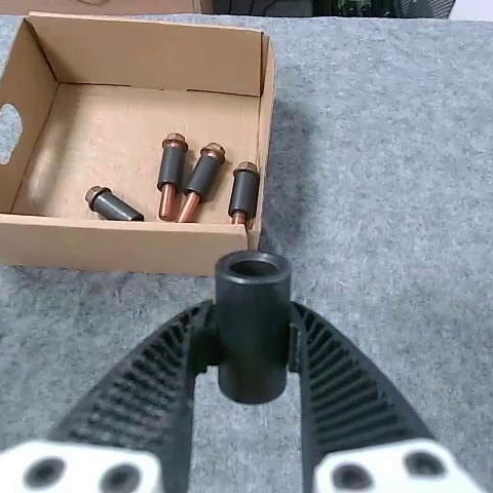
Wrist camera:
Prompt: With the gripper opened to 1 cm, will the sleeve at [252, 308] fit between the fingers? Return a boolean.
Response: false

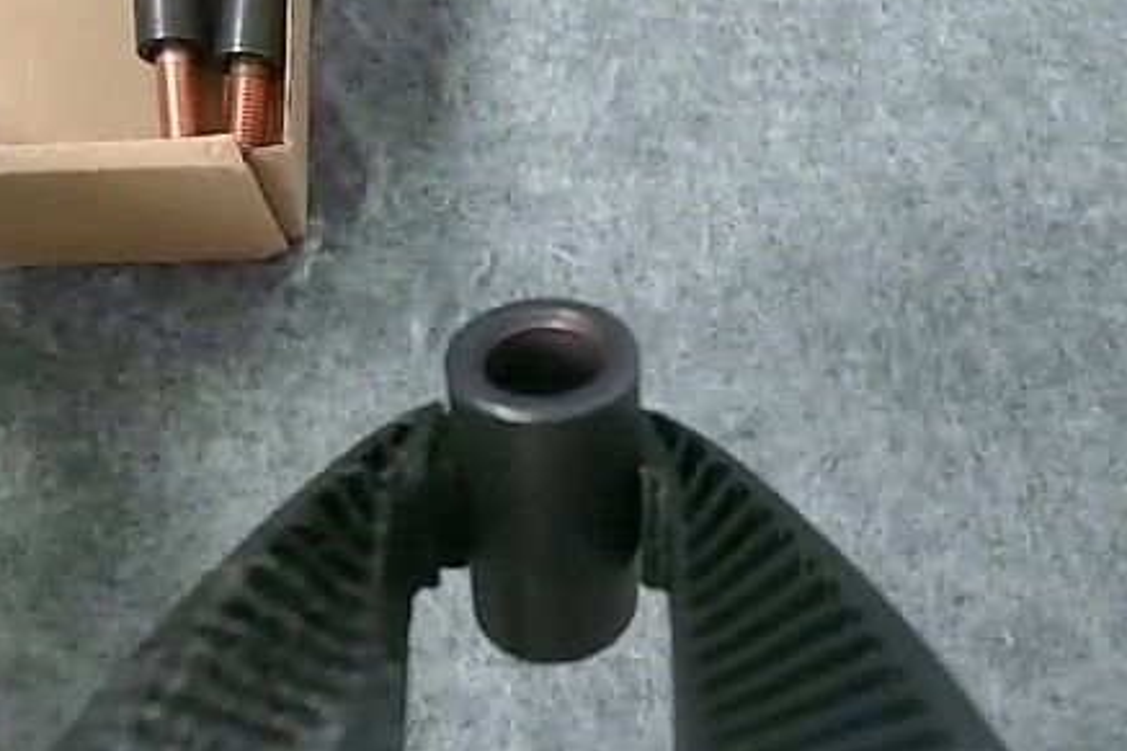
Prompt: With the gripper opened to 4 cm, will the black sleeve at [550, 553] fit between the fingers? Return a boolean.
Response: true

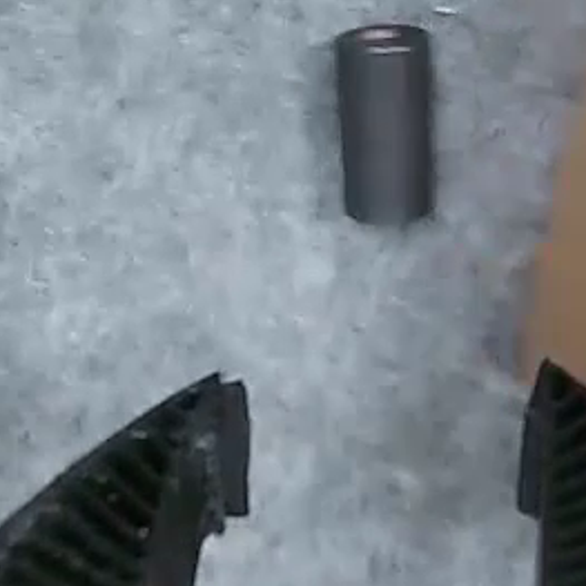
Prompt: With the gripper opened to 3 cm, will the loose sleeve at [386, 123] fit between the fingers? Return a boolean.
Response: true

